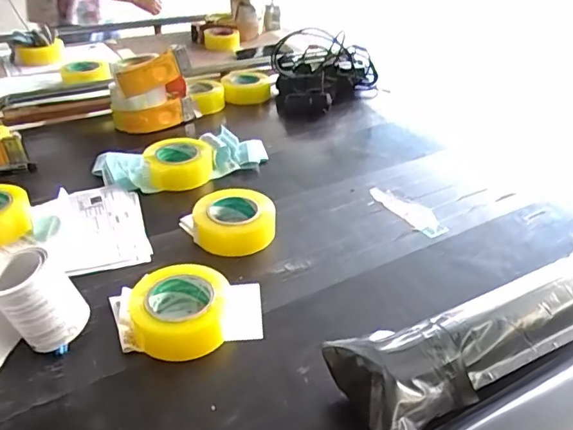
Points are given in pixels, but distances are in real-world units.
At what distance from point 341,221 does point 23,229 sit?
1.714ft

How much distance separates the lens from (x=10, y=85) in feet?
5.179

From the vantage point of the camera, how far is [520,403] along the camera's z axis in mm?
478

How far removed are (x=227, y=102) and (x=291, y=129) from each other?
192 millimetres

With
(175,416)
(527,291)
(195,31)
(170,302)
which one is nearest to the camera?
(175,416)

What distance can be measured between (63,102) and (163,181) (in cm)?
51.7

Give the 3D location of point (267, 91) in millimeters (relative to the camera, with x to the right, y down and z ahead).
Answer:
(-49, -316, 1300)

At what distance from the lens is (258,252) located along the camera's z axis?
784 mm

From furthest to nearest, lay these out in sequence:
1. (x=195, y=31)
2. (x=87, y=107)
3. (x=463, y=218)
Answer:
(x=195, y=31) → (x=87, y=107) → (x=463, y=218)

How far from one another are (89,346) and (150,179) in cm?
38.2

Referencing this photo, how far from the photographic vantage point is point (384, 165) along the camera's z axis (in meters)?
1.015

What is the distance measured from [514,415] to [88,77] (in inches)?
50.94

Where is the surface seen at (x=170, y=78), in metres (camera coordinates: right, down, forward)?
(-0.250, -0.294, 1.097)

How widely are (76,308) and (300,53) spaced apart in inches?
38.97

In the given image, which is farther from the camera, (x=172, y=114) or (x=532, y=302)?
(x=172, y=114)

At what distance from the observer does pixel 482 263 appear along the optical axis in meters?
0.757

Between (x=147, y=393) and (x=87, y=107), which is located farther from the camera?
(x=87, y=107)

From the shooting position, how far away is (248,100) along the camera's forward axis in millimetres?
1301

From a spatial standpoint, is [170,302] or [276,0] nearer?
[170,302]

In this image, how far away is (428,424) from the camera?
1.609 ft

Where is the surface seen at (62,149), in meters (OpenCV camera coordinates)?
(-0.458, -0.135, 1.044)

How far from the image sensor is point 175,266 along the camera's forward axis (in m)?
0.672

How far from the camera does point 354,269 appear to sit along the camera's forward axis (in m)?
0.737
